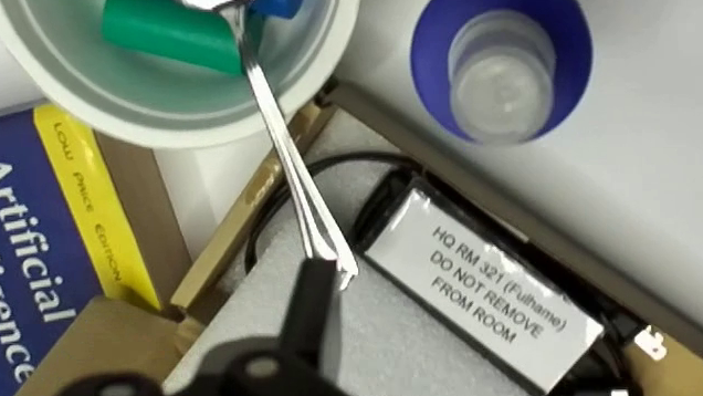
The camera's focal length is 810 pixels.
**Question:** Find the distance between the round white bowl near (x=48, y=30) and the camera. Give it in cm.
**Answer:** Approx. 33.6 cm

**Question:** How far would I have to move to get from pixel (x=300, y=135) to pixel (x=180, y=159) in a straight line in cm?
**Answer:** Approx. 8.5 cm

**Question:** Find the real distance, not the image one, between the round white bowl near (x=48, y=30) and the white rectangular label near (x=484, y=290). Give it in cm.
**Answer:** Approx. 21.1 cm

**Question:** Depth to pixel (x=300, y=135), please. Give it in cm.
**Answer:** Approx. 33.8 cm

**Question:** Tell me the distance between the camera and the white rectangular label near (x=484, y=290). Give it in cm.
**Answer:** Approx. 35.2 cm

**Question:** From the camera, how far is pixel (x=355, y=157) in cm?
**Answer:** Approx. 35.8 cm

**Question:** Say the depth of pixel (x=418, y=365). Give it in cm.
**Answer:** Approx. 35.5 cm

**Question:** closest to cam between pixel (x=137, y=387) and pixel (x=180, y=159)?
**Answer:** Pixel (x=137, y=387)

